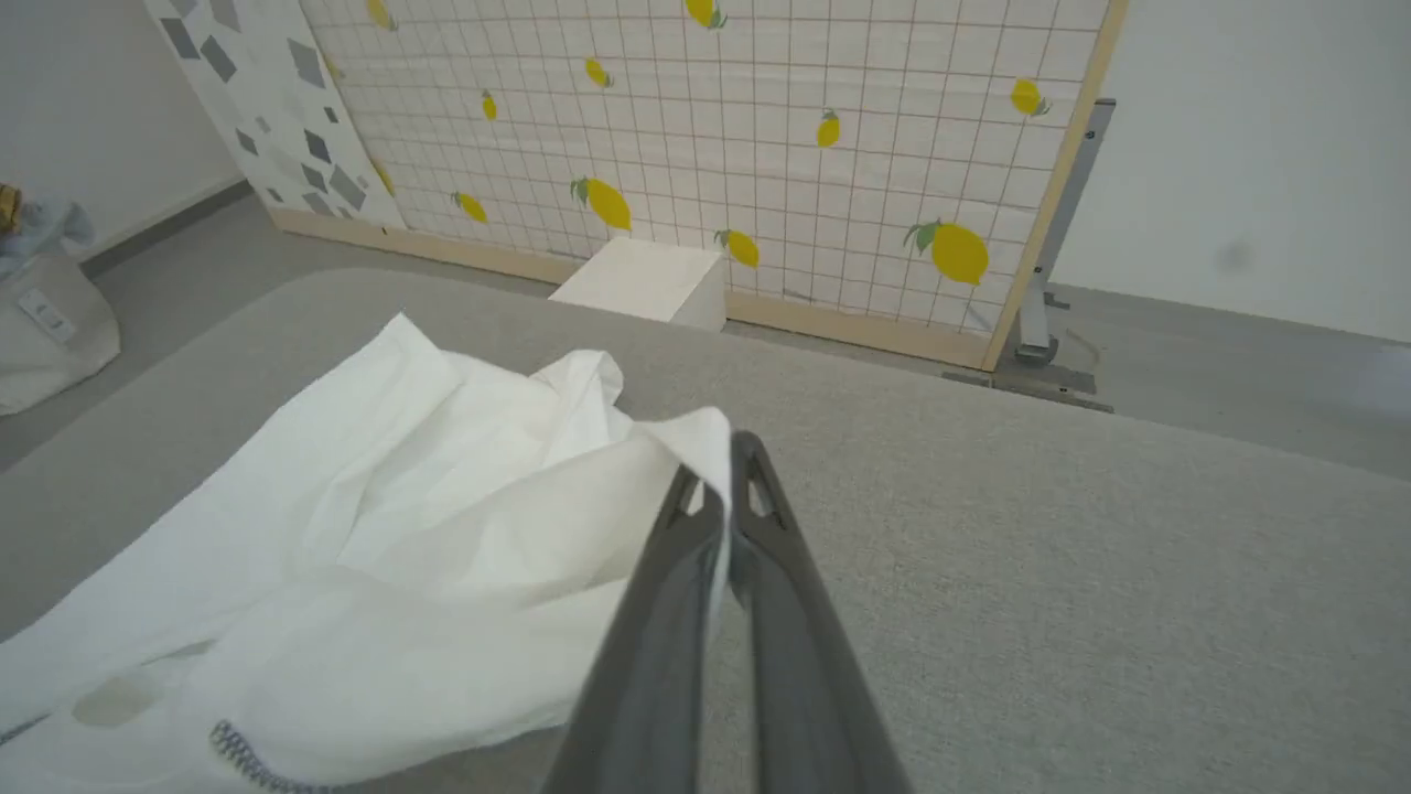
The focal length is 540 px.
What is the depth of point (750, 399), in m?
0.355
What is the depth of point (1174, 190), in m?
0.739
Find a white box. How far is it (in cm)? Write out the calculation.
Location: (648, 279)
Edges: (582, 266), (724, 293)
Size in pixels = √((724 - 582)² + (293 - 266)²) = 145 px
Actual size ≈ 24.8 cm
Distance from the camera = focal length · actual size / size in pixels = 540 · 24.8 / 145 = 92.4 cm
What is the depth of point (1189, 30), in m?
0.625
